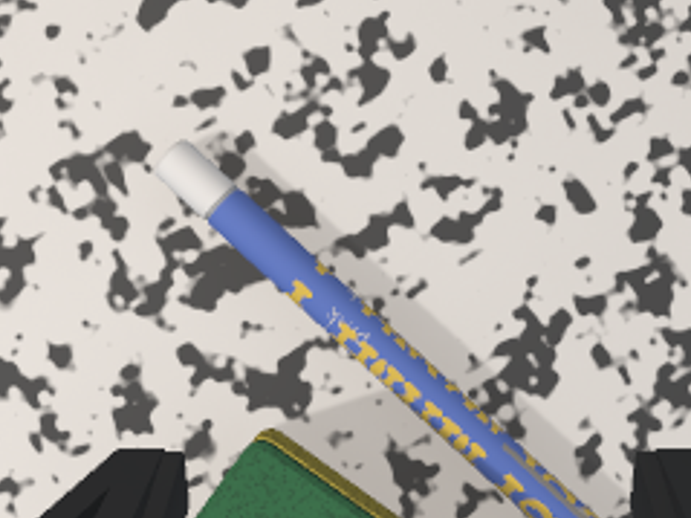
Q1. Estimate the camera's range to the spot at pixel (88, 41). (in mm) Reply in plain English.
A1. Approximately 212 mm.

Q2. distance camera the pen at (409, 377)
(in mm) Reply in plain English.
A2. I'd estimate 198 mm.

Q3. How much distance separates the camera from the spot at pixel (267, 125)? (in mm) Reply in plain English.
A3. Roughly 210 mm.

